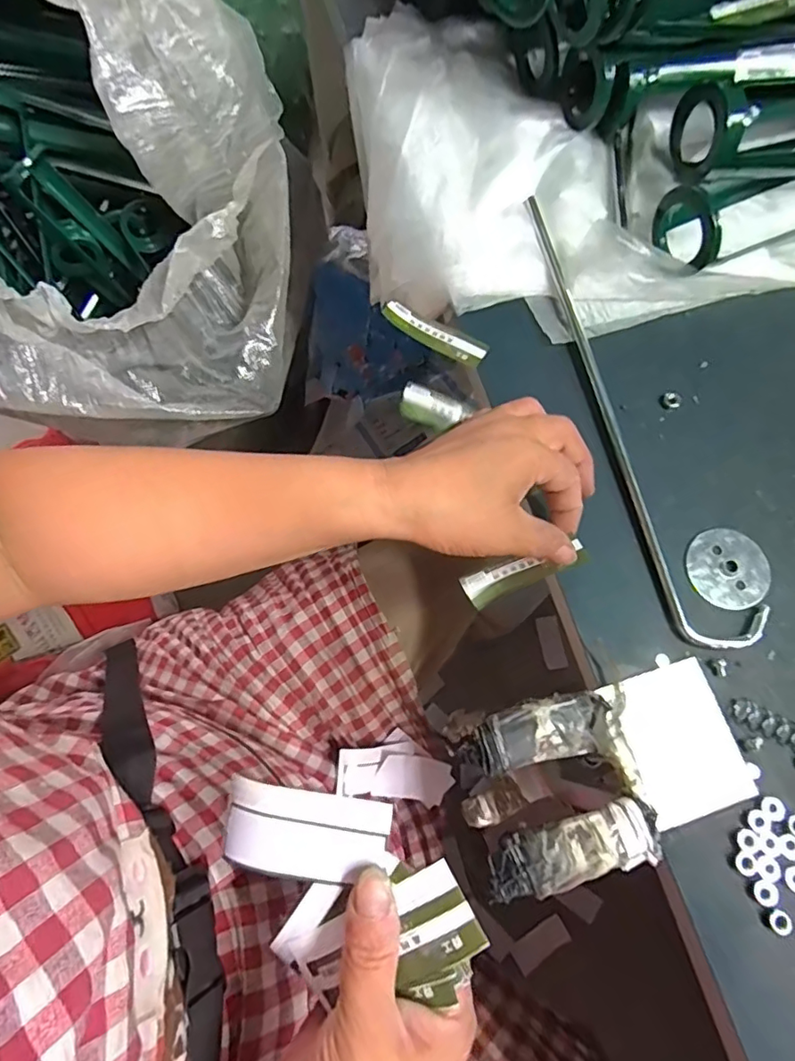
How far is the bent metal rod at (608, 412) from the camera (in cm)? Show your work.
Endpoints: (525, 203), (765, 627)
Physical size ≈ 31.1 cm
Apparent size = √((765 - 525)² + (627 - 203)²) = 487 px
Focal length ≈ 540 px
Depth = focal length × physical size / apparent size = 540 × 31.1 / 487 = 34.5 cm
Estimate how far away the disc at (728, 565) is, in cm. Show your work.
Endpoints: (685, 570), (770, 570)
Physical size ≈ 4.9 cm
Apparent size = 770 - 685 = 85 px
Depth = focal length × physical size / apparent size = 540 × 4.9 / 85 = 31.1 cm
